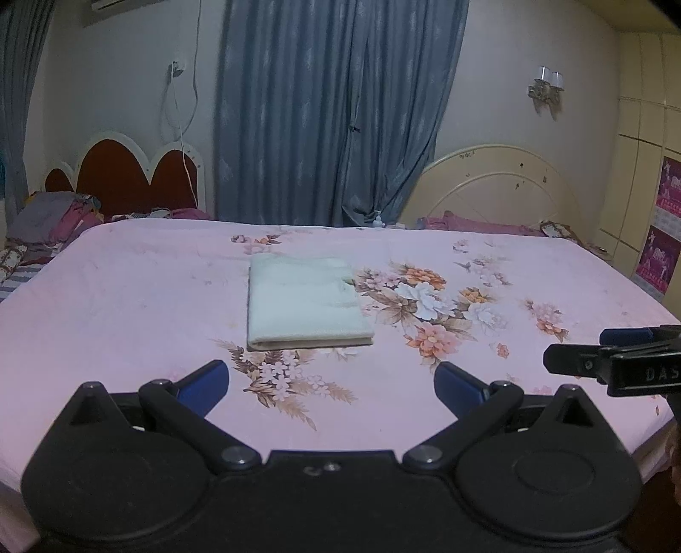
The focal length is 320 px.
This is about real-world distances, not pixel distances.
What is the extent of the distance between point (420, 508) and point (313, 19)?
2052 mm

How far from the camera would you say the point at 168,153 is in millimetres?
1642

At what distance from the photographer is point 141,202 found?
1.715 m

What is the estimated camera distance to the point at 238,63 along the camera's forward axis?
1.427m

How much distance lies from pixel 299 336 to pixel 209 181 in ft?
5.553

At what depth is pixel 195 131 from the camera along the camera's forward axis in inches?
64.59

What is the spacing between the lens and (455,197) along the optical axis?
1.963 metres

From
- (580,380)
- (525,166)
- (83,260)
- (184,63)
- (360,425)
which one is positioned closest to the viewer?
(360,425)

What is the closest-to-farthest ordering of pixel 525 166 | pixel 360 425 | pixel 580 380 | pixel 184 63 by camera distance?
1. pixel 360 425
2. pixel 580 380
3. pixel 184 63
4. pixel 525 166

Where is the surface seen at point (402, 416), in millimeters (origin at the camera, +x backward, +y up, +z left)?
(-343, -148, -82)

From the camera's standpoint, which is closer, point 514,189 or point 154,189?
point 154,189

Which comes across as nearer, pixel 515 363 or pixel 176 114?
pixel 515 363

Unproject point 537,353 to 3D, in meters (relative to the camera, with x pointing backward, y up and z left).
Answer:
(-0.454, -0.110, -0.352)

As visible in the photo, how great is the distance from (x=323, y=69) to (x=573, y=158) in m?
2.068

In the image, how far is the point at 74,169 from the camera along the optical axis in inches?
59.99

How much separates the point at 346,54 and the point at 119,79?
1476 mm

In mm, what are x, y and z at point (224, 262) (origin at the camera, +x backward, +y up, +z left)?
(-650, 57, 233)

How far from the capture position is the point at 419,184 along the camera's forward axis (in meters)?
1.908

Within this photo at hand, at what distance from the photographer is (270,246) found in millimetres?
728

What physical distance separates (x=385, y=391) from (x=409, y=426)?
0.061 metres

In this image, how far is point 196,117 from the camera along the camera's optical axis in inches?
63.15

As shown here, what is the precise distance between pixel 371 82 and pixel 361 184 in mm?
654

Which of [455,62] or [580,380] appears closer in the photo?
[580,380]
